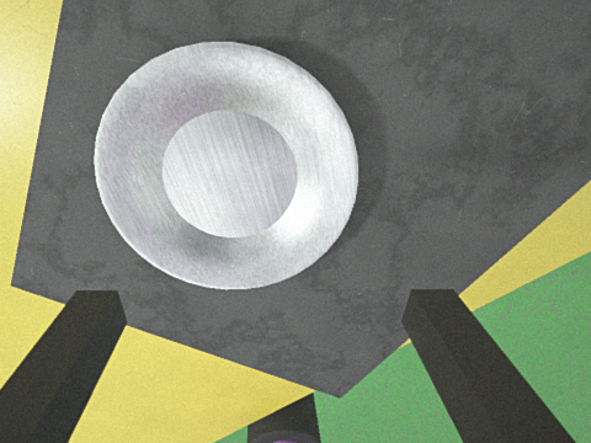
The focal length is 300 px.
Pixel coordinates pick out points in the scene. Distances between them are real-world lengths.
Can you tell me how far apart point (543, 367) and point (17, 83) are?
2.450 m

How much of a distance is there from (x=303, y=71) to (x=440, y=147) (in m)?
0.109

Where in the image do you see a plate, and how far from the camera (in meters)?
(225, 165), 0.200 meters

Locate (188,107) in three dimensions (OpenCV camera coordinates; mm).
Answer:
(-64, -68, 176)

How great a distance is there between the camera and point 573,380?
6.405ft

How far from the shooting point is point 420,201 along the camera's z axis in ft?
0.767

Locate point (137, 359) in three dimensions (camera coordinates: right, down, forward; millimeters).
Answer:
(-161, 141, 292)

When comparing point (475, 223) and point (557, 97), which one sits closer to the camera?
point (557, 97)

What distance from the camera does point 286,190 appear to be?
0.700ft

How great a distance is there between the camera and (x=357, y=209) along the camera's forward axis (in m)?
0.232

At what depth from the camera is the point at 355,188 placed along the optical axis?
0.652ft

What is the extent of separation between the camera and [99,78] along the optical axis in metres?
0.169

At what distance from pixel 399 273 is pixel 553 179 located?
4.81 inches

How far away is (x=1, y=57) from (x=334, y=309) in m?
0.295

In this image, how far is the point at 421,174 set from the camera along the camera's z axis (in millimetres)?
223

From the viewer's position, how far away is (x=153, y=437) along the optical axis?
364 mm
